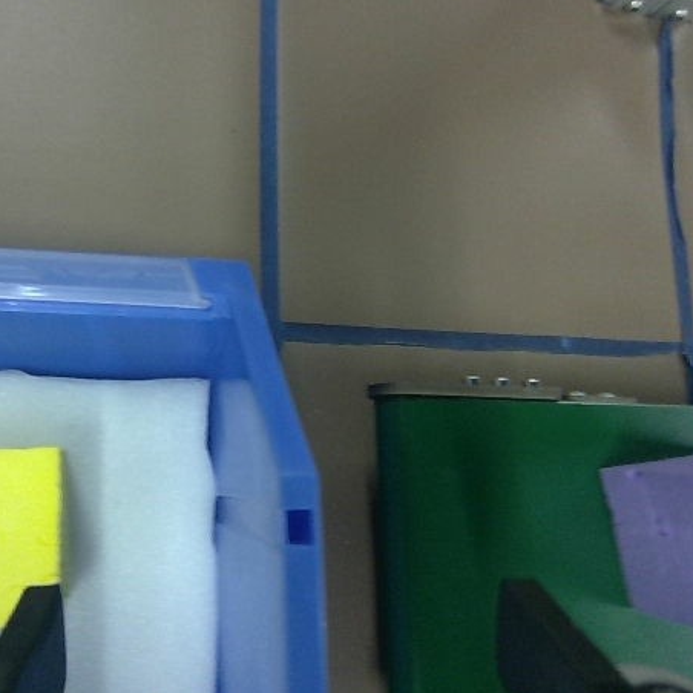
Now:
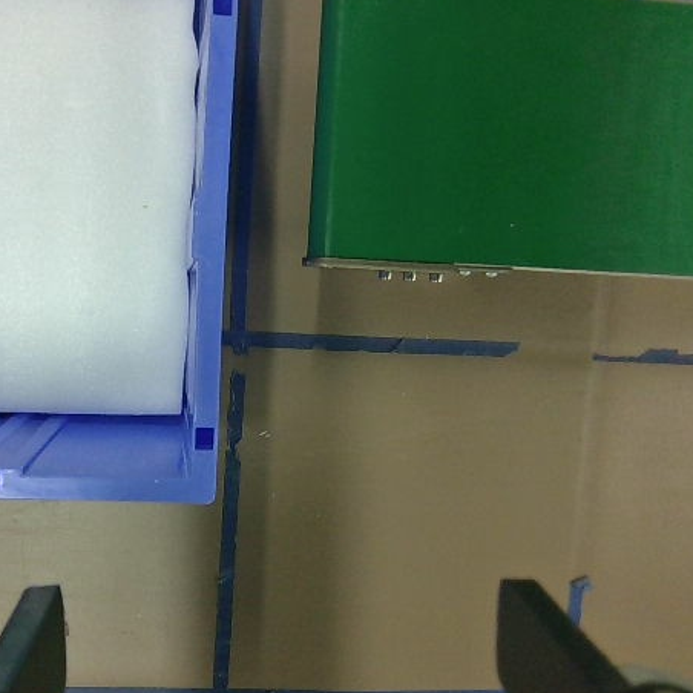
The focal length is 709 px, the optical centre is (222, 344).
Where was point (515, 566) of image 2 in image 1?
out of view
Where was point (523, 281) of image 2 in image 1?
out of view
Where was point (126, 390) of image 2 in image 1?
out of view
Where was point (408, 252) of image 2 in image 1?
out of view
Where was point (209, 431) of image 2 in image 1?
out of view
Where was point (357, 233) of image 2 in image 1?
out of view
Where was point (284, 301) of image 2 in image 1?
out of view
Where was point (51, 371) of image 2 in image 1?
out of view
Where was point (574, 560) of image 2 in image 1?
out of view
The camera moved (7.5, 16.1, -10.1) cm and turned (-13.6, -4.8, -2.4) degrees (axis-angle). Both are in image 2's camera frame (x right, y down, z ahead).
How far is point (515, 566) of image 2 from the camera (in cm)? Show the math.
Same point in image 1: out of view, so can't triangulate
Depth: about 47.0 cm
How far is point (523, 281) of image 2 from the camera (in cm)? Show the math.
Same point in image 1: out of view, so can't triangulate
Depth: about 45.7 cm
